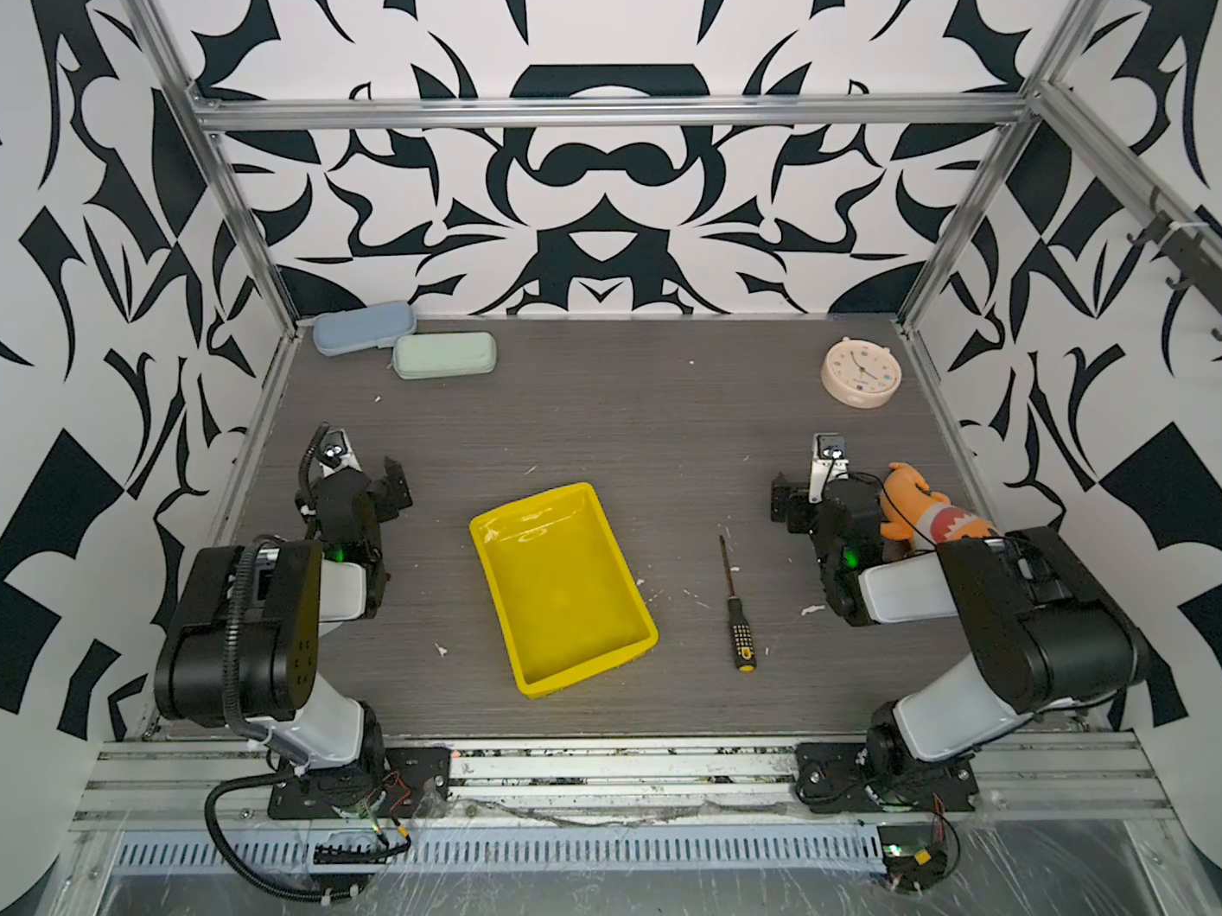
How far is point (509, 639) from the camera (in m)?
0.790
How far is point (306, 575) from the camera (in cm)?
50.8
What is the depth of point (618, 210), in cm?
111.5
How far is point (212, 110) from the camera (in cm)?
93.8
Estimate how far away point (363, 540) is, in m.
0.741
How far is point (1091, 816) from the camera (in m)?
0.731
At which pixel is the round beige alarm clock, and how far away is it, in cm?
(856, 373), 112.4 cm
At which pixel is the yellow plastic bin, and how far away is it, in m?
(566, 606), 0.915 m
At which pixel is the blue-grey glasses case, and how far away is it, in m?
(334, 333), 1.183 m
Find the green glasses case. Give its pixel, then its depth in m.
(456, 353), 1.145 m
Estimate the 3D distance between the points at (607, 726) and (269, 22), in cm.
100.5
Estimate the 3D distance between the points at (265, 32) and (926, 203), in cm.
103.6
